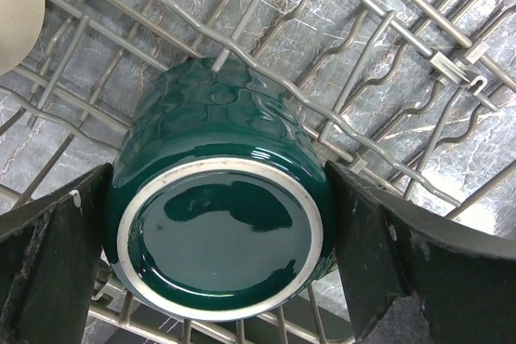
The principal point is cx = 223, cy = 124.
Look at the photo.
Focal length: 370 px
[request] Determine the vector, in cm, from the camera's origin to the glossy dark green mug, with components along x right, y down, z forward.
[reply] (-0.1, 2.8, 12.0)
